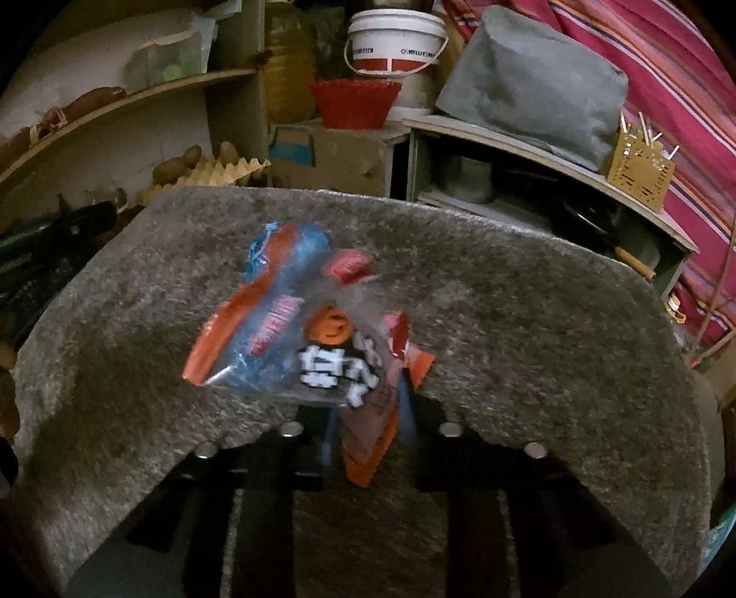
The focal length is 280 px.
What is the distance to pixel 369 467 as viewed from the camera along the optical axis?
0.103m

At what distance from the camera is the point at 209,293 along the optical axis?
199 mm

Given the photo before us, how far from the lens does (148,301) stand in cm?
19.0

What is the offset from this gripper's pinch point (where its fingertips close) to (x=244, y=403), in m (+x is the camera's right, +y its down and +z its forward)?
(-0.070, 0.020, 0.010)

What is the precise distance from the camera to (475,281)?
21.6cm

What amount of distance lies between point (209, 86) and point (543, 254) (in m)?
0.909

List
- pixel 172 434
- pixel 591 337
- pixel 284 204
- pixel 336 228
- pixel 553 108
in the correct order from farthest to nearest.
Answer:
1. pixel 553 108
2. pixel 284 204
3. pixel 336 228
4. pixel 591 337
5. pixel 172 434

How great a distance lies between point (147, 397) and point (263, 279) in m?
0.122

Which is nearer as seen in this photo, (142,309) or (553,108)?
(142,309)

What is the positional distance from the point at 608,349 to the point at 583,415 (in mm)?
74

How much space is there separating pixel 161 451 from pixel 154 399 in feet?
0.120

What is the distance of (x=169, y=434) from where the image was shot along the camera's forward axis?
11.9 cm

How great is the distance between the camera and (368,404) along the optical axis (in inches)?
4.02

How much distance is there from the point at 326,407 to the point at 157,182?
0.786 meters

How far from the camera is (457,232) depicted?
10.21 inches

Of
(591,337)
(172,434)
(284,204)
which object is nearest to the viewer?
(172,434)

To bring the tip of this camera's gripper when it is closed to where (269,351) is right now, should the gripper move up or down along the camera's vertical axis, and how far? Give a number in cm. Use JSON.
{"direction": "up", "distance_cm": 2.0}

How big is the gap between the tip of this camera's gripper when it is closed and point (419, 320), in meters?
0.071

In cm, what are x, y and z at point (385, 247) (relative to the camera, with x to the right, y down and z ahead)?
(1.4, -4.7, 23.9)

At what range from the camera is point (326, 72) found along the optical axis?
26.84 inches

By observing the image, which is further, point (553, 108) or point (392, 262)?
point (553, 108)

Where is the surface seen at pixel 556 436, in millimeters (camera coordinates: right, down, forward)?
(108, 77, 123)

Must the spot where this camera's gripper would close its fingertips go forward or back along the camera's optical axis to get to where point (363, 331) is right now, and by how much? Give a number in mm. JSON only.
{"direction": "back", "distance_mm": 22}

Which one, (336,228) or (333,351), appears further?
(336,228)

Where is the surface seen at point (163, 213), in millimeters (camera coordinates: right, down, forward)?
(-280, -121, 295)

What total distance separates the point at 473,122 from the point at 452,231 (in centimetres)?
59.0

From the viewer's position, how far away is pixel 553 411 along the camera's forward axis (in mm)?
135
